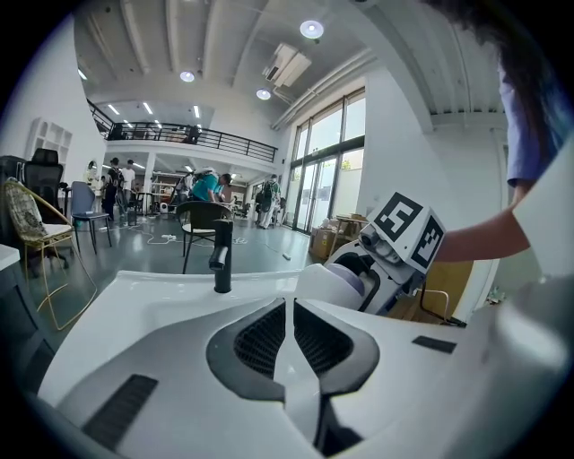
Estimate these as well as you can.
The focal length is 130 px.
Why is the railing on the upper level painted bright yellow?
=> The railing on the upper level is dark, not bright yellow.
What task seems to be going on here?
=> Possibly someone handling a hand-held gripper device at a table
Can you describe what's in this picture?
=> This is a wide-angle view of a large, bright indoor space with white walls, tall windows and an upper level with a dark railing. In the foreground are a white surface, the gripper's dark ribbed fingers, and a device with black-and-white square markers beside a person's arm. Several people and chairs can be seen further back.
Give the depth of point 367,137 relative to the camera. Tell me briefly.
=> About 7 ft from the camera.
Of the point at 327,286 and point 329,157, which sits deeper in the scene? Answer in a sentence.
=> The farther one is point 329,157.
